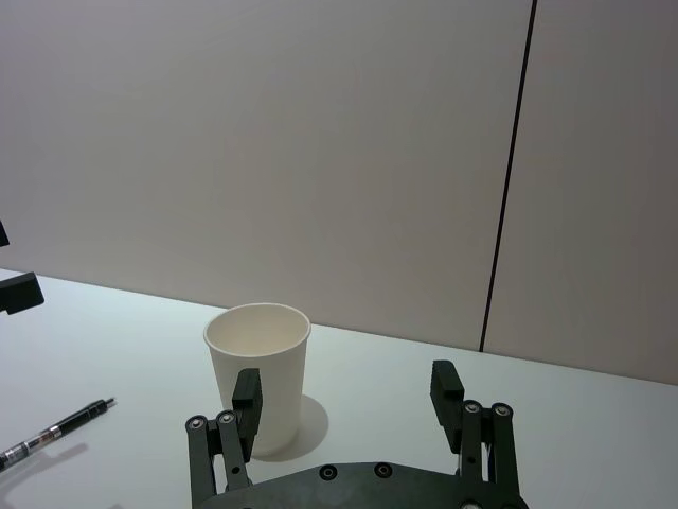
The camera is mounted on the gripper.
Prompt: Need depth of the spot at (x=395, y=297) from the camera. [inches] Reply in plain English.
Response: About 21.0 inches.

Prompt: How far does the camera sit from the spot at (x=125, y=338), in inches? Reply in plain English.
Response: Estimated at 21.2 inches.

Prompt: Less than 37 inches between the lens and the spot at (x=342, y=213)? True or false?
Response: True

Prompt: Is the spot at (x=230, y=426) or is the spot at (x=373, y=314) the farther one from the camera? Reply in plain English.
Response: Farther: the spot at (x=373, y=314)

